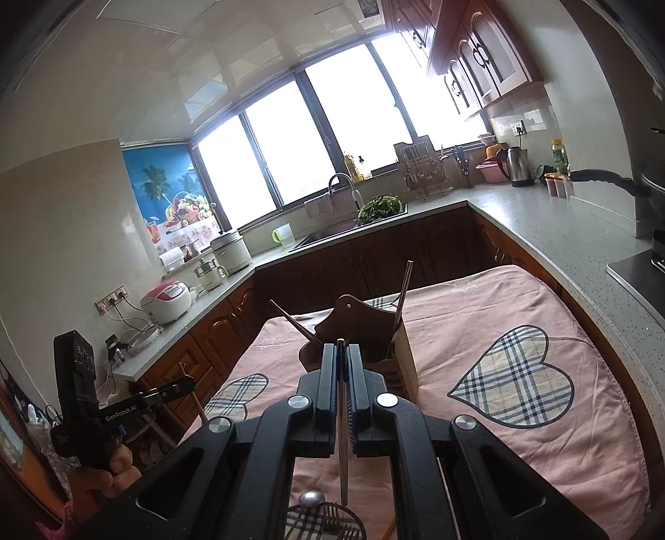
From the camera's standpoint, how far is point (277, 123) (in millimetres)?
1928

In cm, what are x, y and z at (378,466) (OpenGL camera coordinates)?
(5.4, -24.2, -27.6)

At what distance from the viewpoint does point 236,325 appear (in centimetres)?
144.1

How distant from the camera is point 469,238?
1.26m

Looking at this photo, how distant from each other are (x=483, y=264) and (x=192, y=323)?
60.81 inches

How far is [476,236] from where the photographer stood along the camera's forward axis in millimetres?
1203

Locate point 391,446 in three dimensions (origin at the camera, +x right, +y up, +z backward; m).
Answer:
(0.015, -0.047, -0.062)

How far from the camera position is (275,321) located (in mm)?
830

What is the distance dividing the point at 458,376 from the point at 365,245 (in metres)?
1.15

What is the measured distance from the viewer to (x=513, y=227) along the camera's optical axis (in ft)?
2.11

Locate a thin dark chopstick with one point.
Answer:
(342, 457)

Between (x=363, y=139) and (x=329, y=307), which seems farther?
(x=363, y=139)

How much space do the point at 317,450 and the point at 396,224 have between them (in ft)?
4.52

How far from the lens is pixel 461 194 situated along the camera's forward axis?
1.34 metres

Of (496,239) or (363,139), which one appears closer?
(496,239)

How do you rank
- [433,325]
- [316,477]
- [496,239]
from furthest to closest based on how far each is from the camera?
[496,239] > [433,325] > [316,477]

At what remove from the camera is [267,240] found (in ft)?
7.34

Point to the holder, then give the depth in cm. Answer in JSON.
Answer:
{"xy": [374, 344], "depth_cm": 35.5}

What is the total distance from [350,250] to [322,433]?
1.45m
